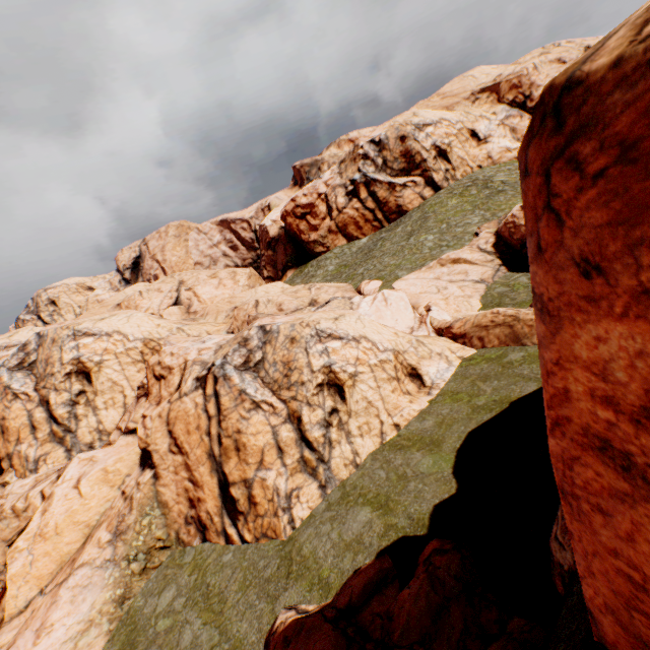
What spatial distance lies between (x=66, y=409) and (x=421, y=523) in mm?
30596

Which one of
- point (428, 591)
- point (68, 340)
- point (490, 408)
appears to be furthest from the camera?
point (68, 340)

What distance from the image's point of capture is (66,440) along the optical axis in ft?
90.2

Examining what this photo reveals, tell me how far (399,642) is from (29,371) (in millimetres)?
37535

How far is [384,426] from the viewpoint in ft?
49.1

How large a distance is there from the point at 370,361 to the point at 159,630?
13.2 metres

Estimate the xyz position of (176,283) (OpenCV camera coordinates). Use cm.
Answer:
(-2265, -626, 4947)

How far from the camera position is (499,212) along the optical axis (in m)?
35.1

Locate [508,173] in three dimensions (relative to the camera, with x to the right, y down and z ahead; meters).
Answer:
(24.78, -20.53, 43.94)

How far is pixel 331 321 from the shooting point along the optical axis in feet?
55.7

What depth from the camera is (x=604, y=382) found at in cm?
182

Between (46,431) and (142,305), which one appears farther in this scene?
(142,305)

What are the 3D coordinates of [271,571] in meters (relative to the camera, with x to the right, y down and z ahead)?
(-1.92, 8.87, 11.70)

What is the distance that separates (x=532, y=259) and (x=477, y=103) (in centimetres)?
7451

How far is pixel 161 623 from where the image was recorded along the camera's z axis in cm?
1230

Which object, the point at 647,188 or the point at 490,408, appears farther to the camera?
the point at 490,408

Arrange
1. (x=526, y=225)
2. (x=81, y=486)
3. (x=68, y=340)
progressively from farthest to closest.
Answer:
(x=68, y=340) > (x=81, y=486) > (x=526, y=225)

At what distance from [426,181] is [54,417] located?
53112 mm

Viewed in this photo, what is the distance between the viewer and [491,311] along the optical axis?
60.2 feet

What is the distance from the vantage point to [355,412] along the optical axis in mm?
14906

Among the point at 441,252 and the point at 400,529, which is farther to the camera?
the point at 441,252

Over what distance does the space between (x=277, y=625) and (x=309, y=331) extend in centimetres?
1069

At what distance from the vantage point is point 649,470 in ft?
5.70
